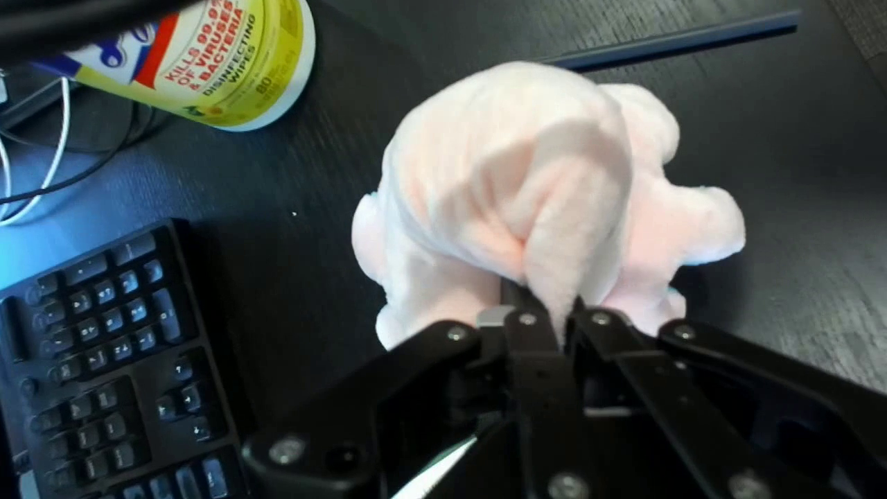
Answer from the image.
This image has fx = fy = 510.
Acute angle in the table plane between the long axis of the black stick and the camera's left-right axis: 5°
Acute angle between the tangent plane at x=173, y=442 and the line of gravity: 85°
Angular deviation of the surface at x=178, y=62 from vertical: 2°
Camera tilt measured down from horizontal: 73°
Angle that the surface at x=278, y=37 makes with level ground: 87°
